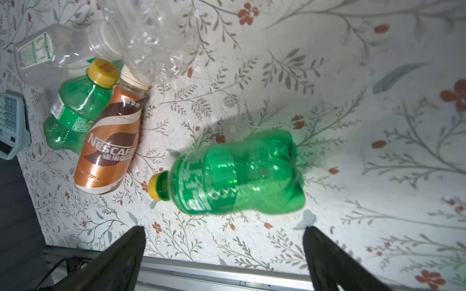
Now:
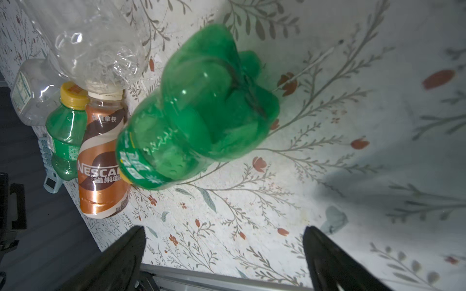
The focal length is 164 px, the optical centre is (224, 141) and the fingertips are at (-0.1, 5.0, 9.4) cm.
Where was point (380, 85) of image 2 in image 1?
[351, 139]
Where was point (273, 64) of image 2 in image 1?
[291, 106]
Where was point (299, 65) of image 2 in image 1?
[308, 112]
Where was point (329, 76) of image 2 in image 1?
[324, 125]
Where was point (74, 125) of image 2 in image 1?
[89, 99]
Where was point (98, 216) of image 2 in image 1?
[91, 191]
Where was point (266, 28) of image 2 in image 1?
[293, 83]
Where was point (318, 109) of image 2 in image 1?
[313, 143]
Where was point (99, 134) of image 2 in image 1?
[120, 115]
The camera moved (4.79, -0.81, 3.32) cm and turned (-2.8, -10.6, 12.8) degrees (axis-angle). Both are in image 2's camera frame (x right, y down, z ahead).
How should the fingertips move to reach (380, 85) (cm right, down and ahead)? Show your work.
Same point in image 1: (351, 139)
Lens distortion: small
With the camera's turn undone = (351, 139) rotated by (2.8, 10.6, -12.8) degrees = (404, 92)
Parallax in x = 404 − 380 = 24 px
Pixels from centre = 404 − 224 = 180 px
Depth = (focal length × move right − pixels from centre × move ahead) ÷ parallax = (164 × 4.79 − 180 × 3.32) ÷ 24 = (785.56 − 597.6) ÷ 24 = 187.96 ÷ 24 = 7.8 cm
Right of the camera ≈ 7.5 cm
Down from the camera ≈ -2.5 cm
Offset = (right, down, depth) − fingertips = (7.5, -2.5, 7.8) − (-0.1, 5.0, 9.4) = (7.6, -7.5, -1.6) cm
Is that point where the fingertips would close? no
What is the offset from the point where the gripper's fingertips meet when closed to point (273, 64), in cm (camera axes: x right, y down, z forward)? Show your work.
Same point in image 1: (291, 106)
Lens distortion: small
With the camera's turn undone = (291, 106) rotated by (2.8, 10.6, -12.8) degrees = (319, 74)
Parallax in x = 319 − 273 = 46 px
Pixels from centre = 319 − 224 = 95 px
Depth = (focal length × move right − pixels from centre × move ahead) ÷ parallax = (164 × 4.79 − 95 × 3.32) ÷ 46 = (785.56 − 315.4) ÷ 46 = 470.16 ÷ 46 = 10.2 cm
Right of the camera ≈ 3.0 cm
Down from the camera ≈ -4.5 cm
Offset = (right, down, depth) − fingertips = (3.0, -4.5, 10.2) − (-0.1, 5.0, 9.4) = (3.1, -9.5, 0.8) cm
Is that point where the fingertips would close? no
